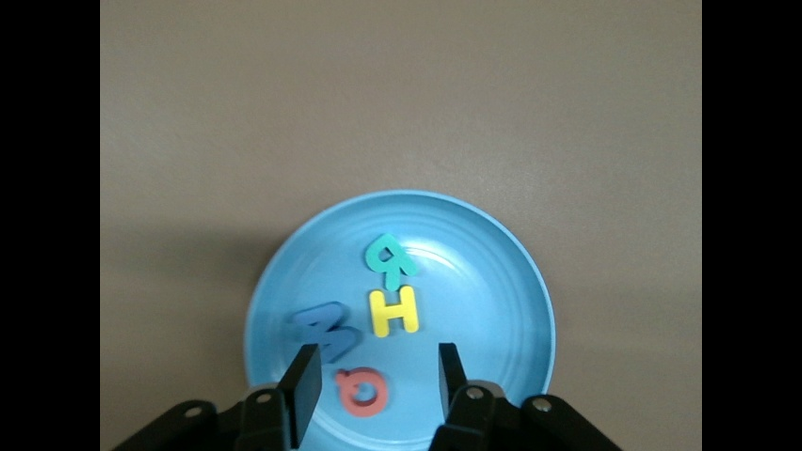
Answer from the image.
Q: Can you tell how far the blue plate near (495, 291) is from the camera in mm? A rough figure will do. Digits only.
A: 251
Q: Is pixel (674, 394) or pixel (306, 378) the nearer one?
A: pixel (306, 378)
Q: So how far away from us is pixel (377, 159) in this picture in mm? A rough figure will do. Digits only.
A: 250
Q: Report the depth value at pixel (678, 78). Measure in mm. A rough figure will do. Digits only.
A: 263
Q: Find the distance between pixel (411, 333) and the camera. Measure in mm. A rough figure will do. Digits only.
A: 250
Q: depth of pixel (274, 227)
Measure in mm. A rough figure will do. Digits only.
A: 246
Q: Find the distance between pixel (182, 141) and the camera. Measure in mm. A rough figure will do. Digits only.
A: 241
